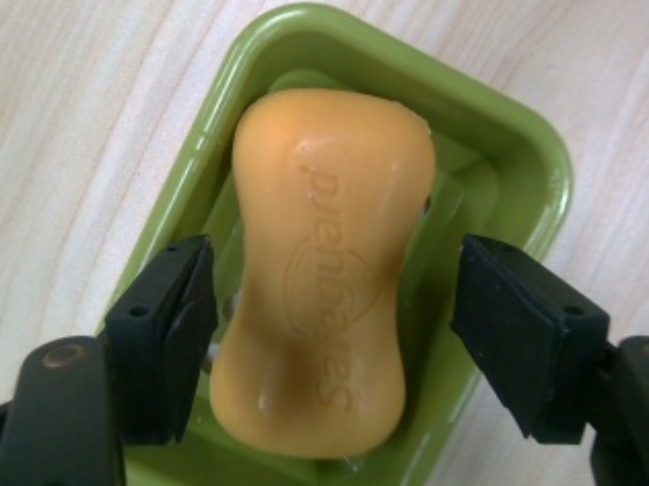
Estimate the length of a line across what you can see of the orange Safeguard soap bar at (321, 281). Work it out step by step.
True size ≈ 8.6 cm
Edge pixels: (304, 455), (340, 92)
Size in pixels = √((340 − 304)² + (455 − 92)²) = 365 px
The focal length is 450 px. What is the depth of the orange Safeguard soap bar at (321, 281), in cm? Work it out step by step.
Depth = focal length × true size ÷ size in pixels = 450 × 8.6 ÷ 365 = 10.6 cm
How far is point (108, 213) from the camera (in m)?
0.14
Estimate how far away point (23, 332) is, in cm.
14.4
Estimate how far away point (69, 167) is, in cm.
14.1
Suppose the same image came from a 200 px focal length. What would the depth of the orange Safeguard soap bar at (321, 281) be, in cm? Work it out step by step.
Depth = focal length × true size ÷ size in pixels = 200 × 8.6 ÷ 365 = 4.7 cm
